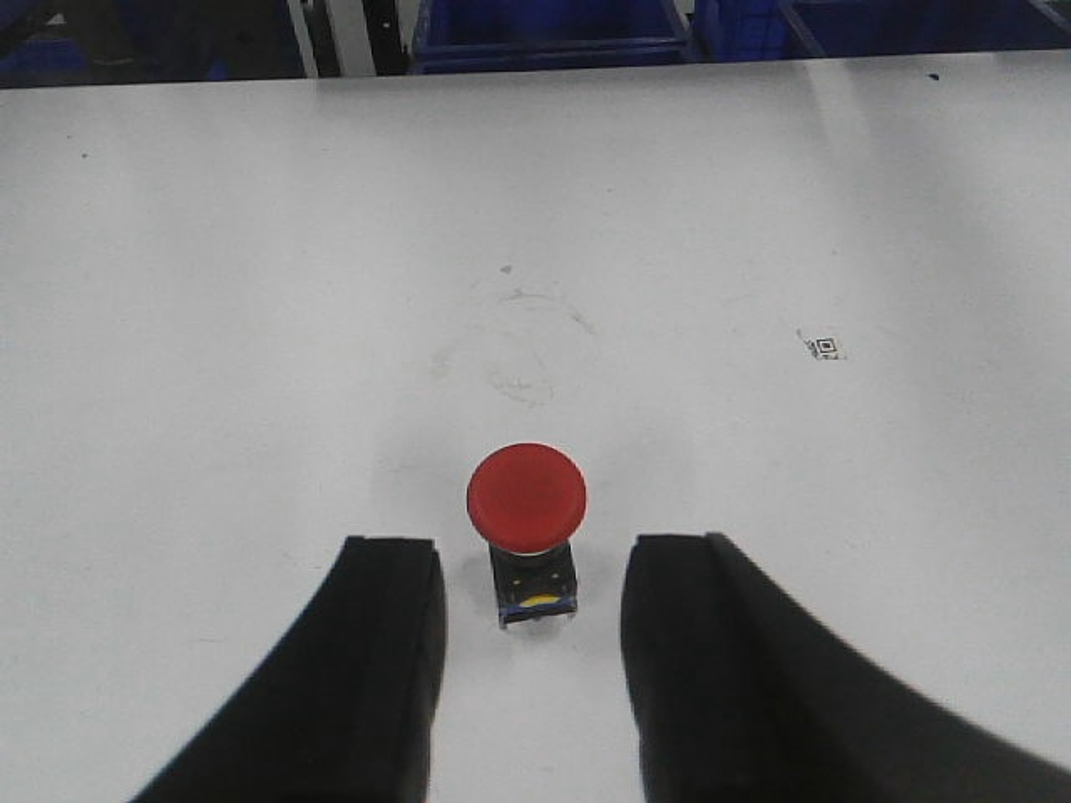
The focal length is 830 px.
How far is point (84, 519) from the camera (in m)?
0.344
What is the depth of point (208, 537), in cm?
33.9
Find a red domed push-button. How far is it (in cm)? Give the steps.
Location: (526, 492)
Endpoints: (467, 499), (584, 499)
Apparent size = 584 - 467 = 117 px
Physical size ≈ 3.7 cm
Depth = focal length · physical size / apparent size = 830 · 3.7 / 117 = 26.2 cm
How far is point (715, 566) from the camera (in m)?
0.100
